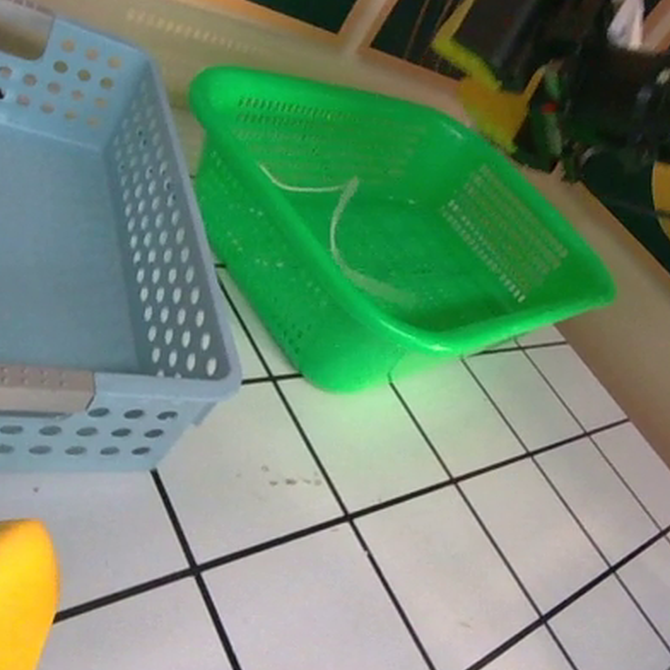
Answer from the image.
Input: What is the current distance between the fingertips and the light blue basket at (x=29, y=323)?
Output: 314 mm
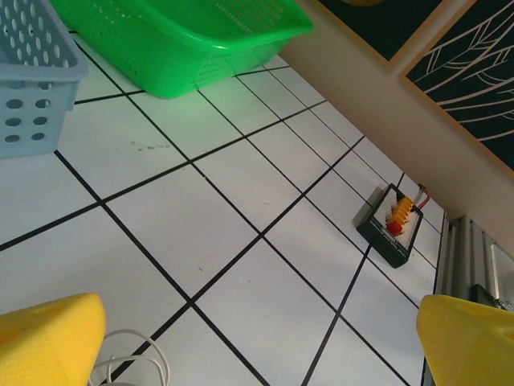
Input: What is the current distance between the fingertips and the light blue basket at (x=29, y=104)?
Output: 191 mm
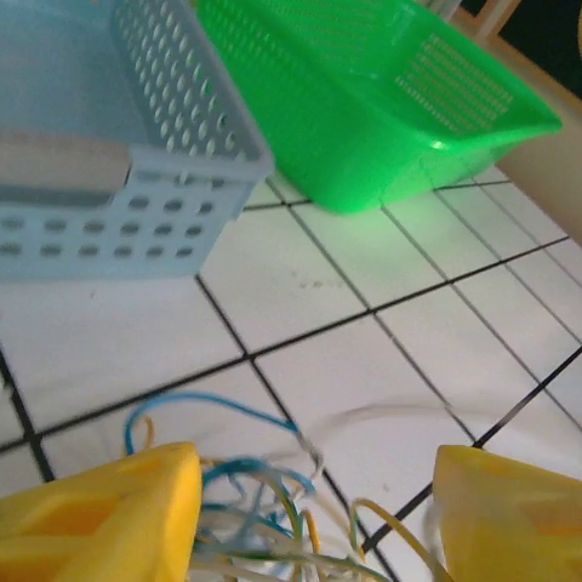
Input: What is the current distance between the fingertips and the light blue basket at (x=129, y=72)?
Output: 339 mm
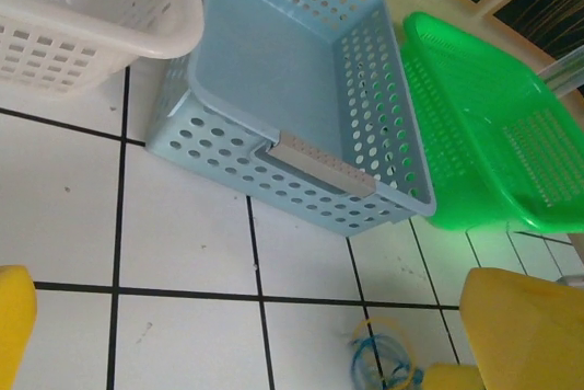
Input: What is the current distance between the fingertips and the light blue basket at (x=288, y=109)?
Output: 327 mm
